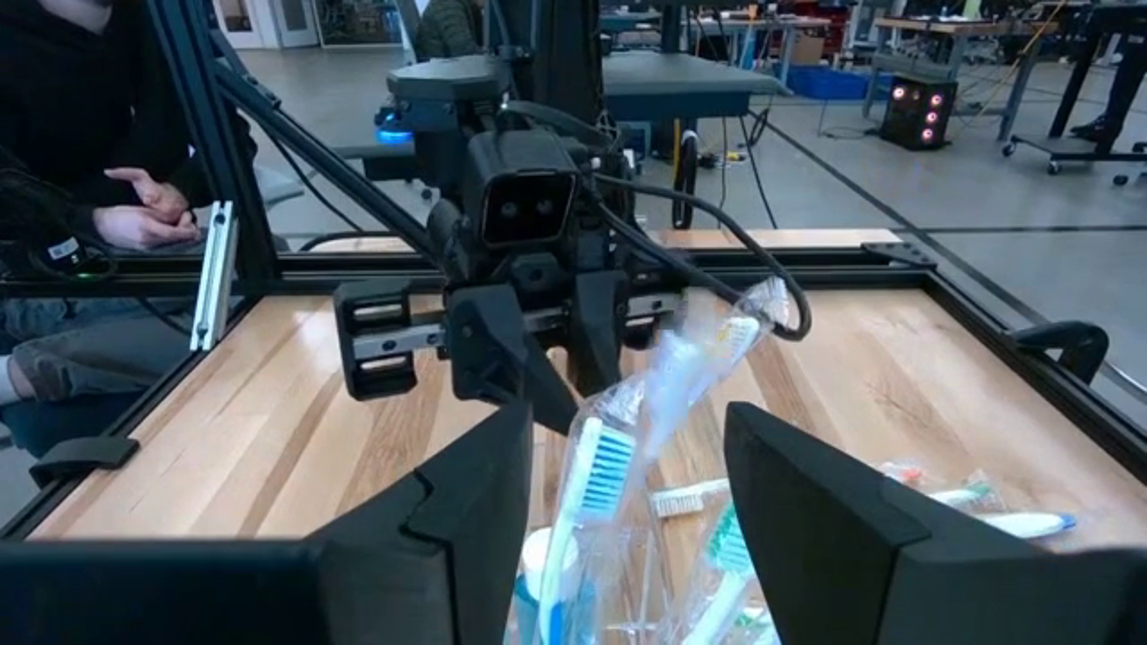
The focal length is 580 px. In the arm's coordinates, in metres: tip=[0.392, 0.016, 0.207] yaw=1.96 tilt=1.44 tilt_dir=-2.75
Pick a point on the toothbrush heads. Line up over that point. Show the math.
Toothbrush heads: pixel (601, 470)
Where the gripper would land: below the image
Gap right in the image ≈ -0.004 m
Gap up in the image ≈ 0.045 m
Image right, in the arm's axes = (cos(yaw), sin(yaw)) = (cos(1.96), sin(1.96)) = (-0.379, 0.925)
Image up, in the arm's axes = (-sin(yaw), cos(yaw)) = (-0.925, -0.379)
Move = gap right × image right + gap up × image up = -0.004 × (-0.379, 0.925) + 0.045 × (-0.925, -0.379) = (-0.040, -0.021) m
Target = tip + move = (0.392, 0.016) + (-0.040, -0.021) = (0.352, -0.005) m
Distance to move = √((-0.040)² + (-0.021)²) = 0.045 m
Lined up before moving (within 0.02 m)? 0.045 ≥ 0.02, so no
